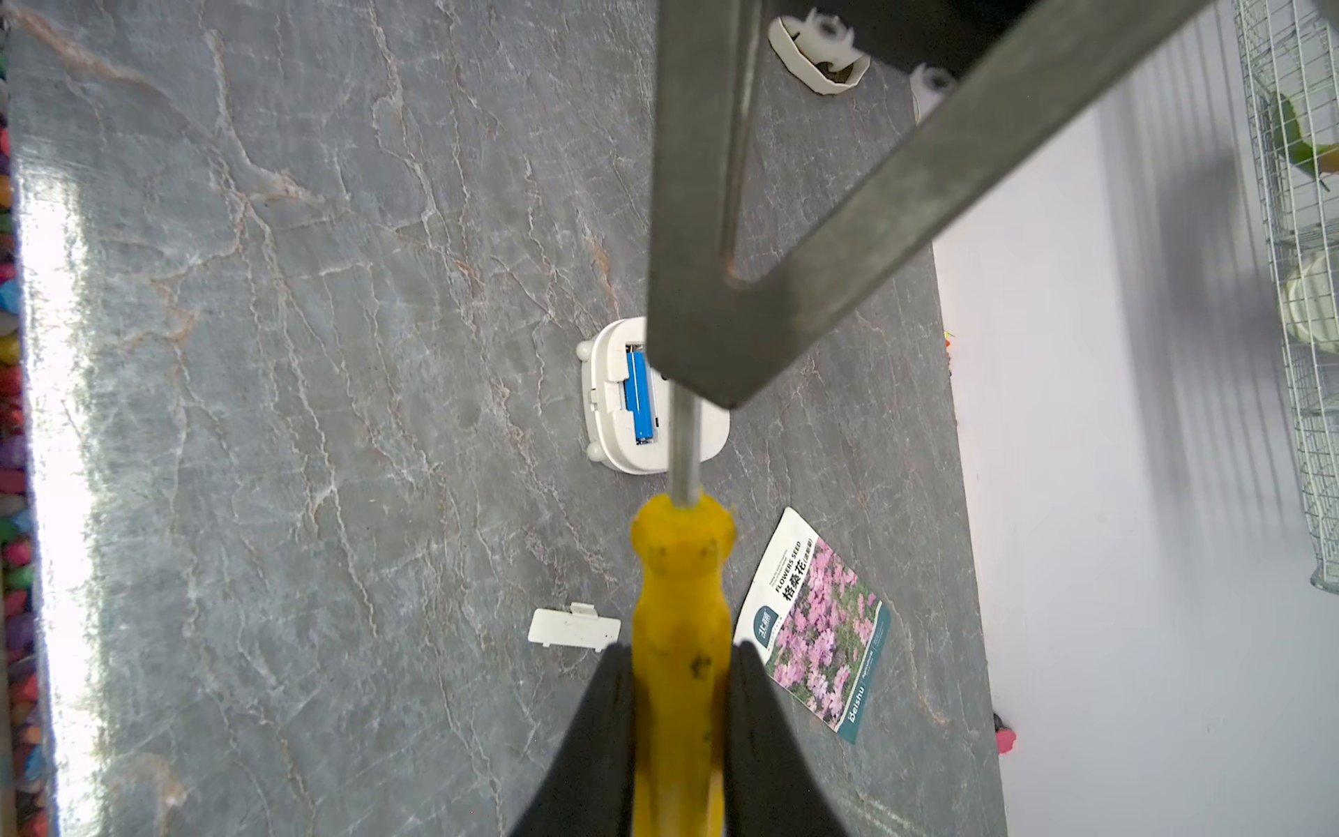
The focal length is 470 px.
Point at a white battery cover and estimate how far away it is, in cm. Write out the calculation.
Position in the image: (572, 629)
Opposite edges: (531, 621), (619, 629)
Apparent span = √((619 - 531)² + (629 - 621)²) = 88 px
True span ≈ 5.6 cm
Distance = focal length · true span / apparent span = 470 · 5.6 / 88 = 29.9 cm
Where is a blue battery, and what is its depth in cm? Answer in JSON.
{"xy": [640, 397], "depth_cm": 27.9}
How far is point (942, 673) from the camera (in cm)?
50.7
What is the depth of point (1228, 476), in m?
0.413
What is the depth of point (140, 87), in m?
0.199
